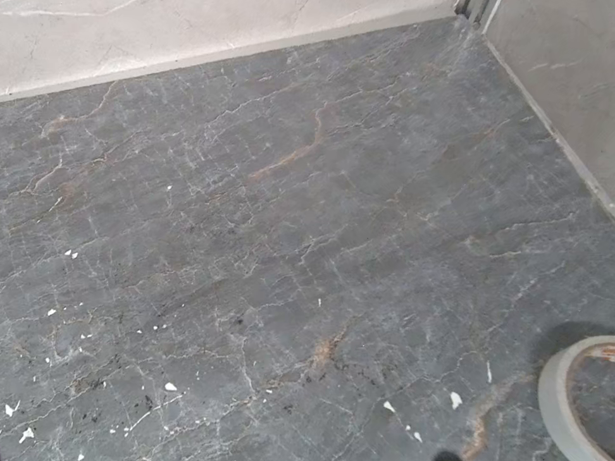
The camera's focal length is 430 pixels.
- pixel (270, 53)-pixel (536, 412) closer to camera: pixel (536, 412)
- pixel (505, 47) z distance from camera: 57.8 cm
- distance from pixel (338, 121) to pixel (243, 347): 24.3 cm
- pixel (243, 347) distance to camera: 33.3 cm
